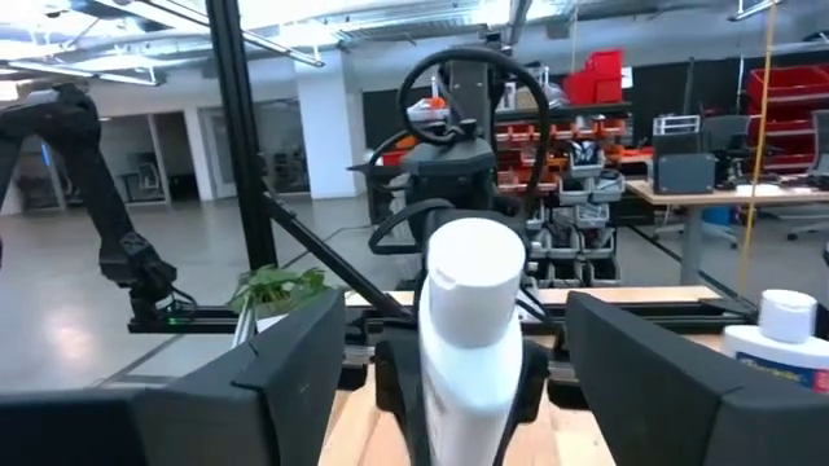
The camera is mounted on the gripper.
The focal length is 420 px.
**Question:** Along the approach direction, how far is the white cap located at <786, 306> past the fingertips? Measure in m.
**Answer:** 0.155

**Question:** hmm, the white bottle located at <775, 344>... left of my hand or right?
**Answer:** right

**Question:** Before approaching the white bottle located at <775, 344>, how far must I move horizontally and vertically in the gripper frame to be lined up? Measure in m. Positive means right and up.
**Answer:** (0.238, -0.115)

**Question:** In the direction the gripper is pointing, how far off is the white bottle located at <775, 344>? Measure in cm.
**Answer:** 14.8

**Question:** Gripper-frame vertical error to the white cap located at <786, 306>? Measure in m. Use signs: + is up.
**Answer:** -0.088

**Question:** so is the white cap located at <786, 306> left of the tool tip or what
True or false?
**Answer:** false

